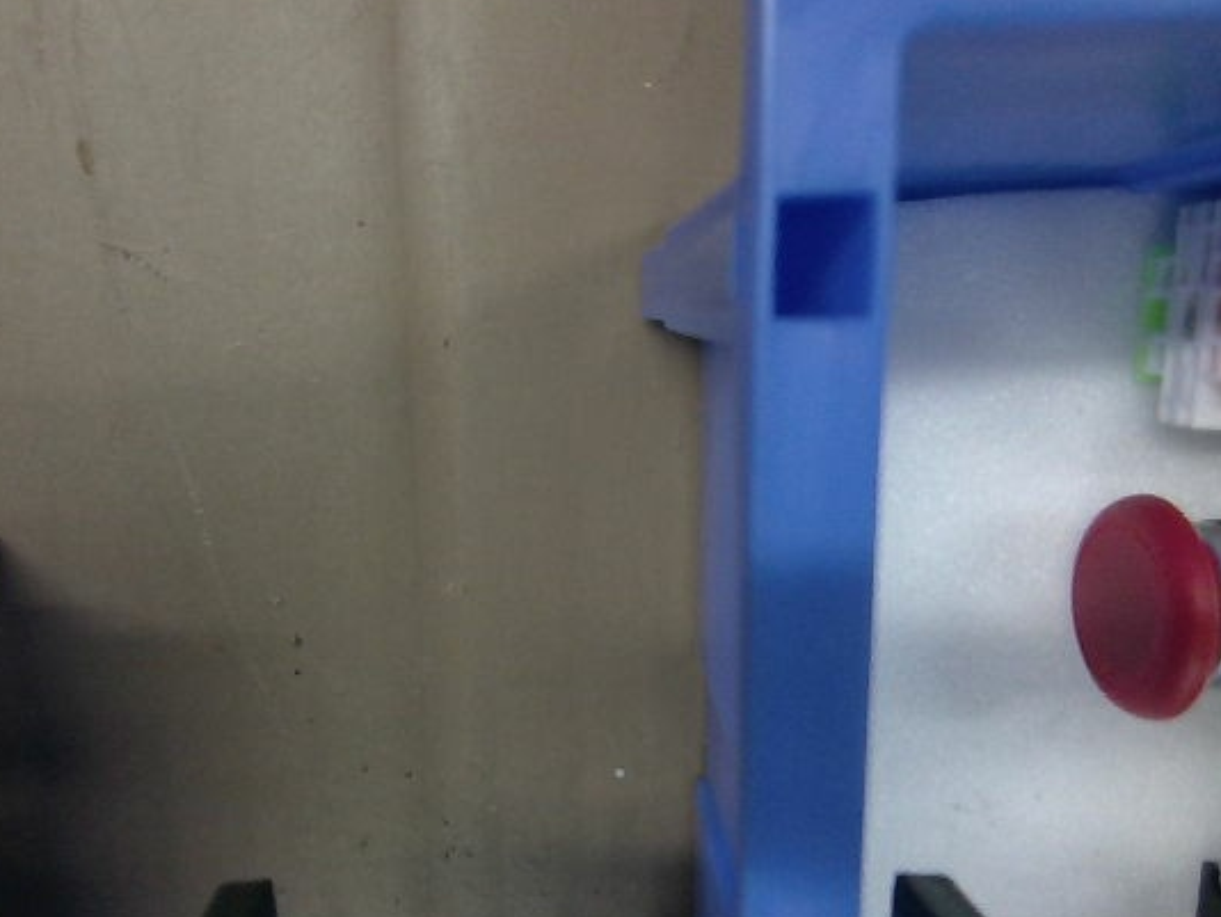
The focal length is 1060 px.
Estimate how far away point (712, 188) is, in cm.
21.4
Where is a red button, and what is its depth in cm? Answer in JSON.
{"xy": [1146, 600], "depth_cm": 20.2}
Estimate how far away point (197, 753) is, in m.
0.246
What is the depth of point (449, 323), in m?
0.224
